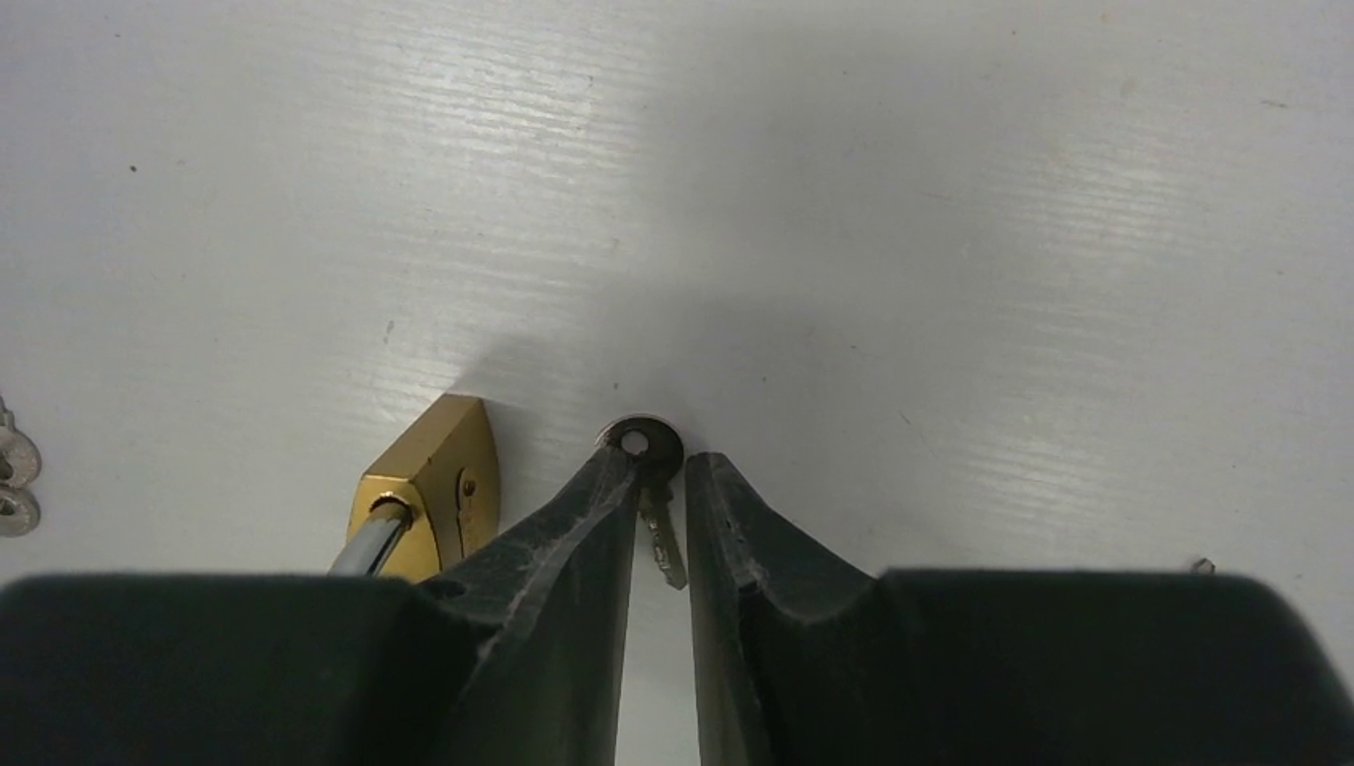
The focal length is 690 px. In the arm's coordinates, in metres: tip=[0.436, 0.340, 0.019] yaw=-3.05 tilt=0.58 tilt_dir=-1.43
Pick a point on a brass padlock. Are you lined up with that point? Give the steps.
Brass padlock: at (435, 474)
Going straight down, the gripper lands at: (660, 462)
Gap right in the image ≈ -0.038 m
Gap up in the image ≈ 0.010 m
Image right, in the arm's axes = (cos(yaw), sin(yaw)) = (cos(-3.05), sin(-3.05)) = (-0.996, -0.091)
Image up, in the arm's axes = (-sin(yaw), cos(yaw)) = (0.091, -0.996)
Move = gap right × image right + gap up × image up = -0.038 × (-0.996, -0.091) + 0.010 × (0.091, -0.996) = (0.039, -0.007) m
New position = tip + move = (0.436, 0.340) + (0.039, -0.007) = (0.475, 0.333) m
Distance to move = √(0.039² + (-0.007)²) = 0.040 m
Lined up (within 0.02 m)? 0.040 ≥ 0.02, so no
